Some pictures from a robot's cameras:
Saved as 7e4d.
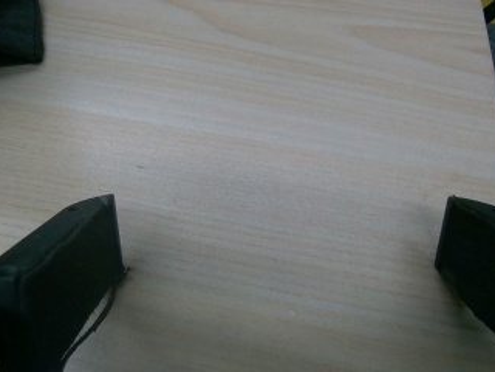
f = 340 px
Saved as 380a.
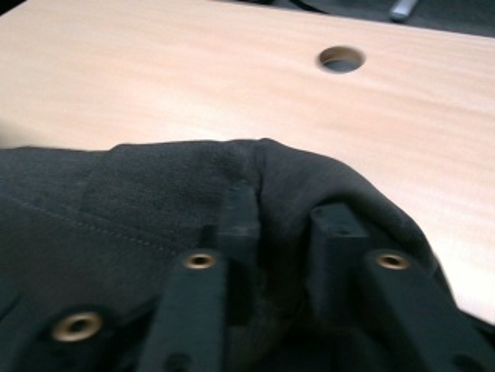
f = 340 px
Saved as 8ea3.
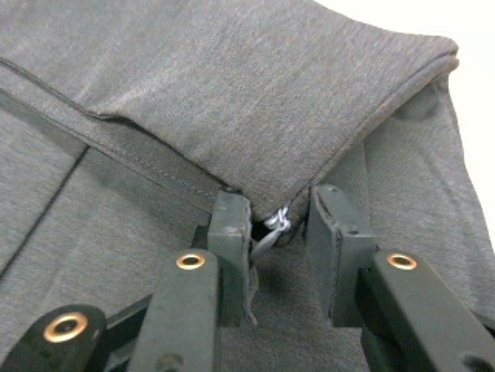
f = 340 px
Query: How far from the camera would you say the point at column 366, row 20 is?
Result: 203 mm
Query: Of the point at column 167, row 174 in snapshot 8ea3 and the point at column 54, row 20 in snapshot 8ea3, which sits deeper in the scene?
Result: the point at column 54, row 20 in snapshot 8ea3
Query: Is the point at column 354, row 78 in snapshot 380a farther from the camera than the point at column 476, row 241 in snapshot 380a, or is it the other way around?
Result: the point at column 354, row 78 in snapshot 380a
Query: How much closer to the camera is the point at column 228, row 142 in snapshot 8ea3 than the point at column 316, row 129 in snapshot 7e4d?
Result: 22 mm
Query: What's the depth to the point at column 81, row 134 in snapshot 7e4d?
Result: 139 mm
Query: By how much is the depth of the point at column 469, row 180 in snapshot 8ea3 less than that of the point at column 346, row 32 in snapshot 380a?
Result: 237 mm
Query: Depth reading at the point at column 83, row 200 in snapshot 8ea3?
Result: 139 mm
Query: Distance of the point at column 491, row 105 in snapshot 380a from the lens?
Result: 296 mm
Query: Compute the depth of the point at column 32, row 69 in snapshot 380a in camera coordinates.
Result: 422 mm
